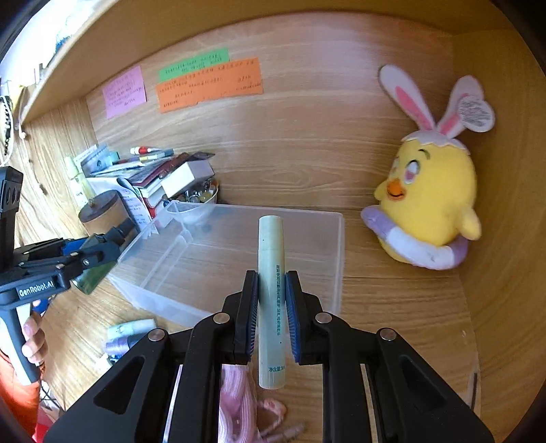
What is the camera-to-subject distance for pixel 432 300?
7.86 inches

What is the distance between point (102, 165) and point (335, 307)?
54.6 cm

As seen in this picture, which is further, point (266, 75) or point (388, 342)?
point (266, 75)

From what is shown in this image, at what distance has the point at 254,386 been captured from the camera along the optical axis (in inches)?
6.33

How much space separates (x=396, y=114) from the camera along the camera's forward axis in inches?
9.69

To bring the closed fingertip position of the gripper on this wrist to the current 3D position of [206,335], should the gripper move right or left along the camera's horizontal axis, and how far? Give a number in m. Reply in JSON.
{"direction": "left", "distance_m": 0.024}

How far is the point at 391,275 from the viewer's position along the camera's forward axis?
245mm

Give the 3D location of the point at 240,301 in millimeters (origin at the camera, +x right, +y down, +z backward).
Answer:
(-13, 34, -93)

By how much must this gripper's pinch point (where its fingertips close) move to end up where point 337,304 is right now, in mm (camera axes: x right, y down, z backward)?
(53, 25, -23)

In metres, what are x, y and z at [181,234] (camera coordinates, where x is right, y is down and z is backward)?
(-0.146, 0.013, -0.334)

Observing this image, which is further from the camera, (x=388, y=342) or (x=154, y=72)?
(x=154, y=72)

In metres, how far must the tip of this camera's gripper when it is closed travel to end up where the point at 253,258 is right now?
0.17

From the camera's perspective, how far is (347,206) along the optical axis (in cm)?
37.1

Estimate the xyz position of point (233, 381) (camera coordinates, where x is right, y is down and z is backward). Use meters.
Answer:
(-0.031, 0.136, -0.147)

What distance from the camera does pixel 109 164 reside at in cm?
38.0

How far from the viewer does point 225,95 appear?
294 millimetres

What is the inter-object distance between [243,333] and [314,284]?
19.6 centimetres

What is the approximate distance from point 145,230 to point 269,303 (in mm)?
228

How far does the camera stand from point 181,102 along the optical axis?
31.2 centimetres

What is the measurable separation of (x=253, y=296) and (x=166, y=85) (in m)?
0.40

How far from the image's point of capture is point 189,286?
0.27m

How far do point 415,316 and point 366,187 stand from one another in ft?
0.75

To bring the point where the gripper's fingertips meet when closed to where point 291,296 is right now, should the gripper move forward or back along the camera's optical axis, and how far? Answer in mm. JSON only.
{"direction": "back", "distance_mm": 35}

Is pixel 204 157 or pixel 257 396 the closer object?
pixel 257 396

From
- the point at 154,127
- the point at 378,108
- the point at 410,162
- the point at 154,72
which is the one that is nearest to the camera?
the point at 410,162

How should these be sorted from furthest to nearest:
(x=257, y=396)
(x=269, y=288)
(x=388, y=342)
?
(x=257, y=396), (x=269, y=288), (x=388, y=342)

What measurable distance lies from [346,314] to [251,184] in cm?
27.8
